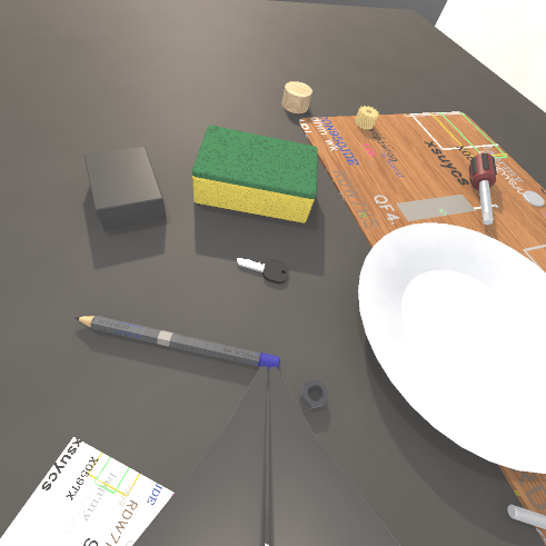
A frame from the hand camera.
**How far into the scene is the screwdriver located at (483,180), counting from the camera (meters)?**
0.350 m

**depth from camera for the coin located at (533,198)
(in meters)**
0.371 m

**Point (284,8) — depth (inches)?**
23.1 in

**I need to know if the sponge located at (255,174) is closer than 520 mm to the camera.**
yes

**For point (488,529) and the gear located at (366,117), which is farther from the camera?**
the gear located at (366,117)

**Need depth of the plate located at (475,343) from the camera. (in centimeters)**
24.4 cm

